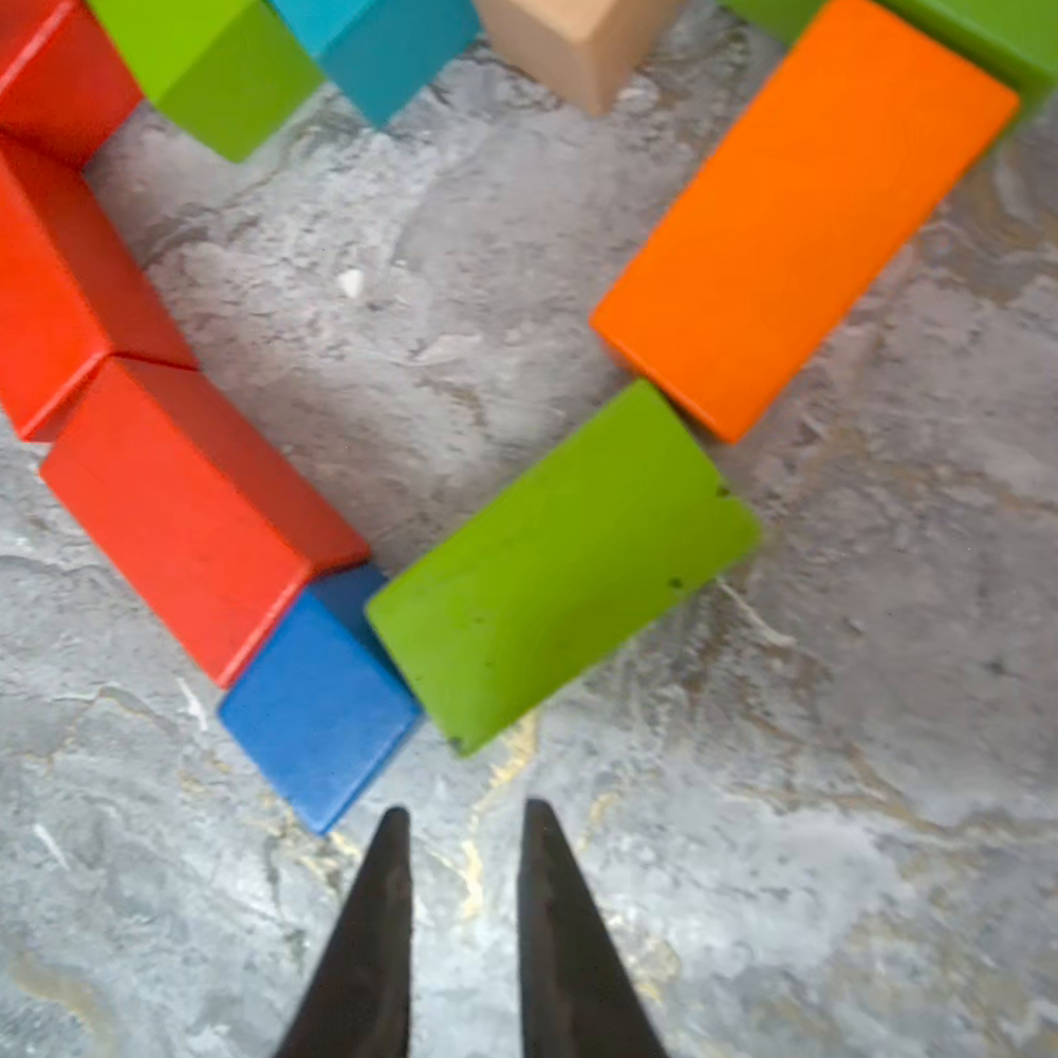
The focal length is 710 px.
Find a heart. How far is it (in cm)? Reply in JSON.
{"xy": [804, 212], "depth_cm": 10.7}
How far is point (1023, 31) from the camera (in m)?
0.099
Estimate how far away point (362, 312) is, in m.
0.158
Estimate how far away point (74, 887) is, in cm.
17.4
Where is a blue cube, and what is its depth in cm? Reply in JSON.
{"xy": [317, 697], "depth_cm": 13.0}
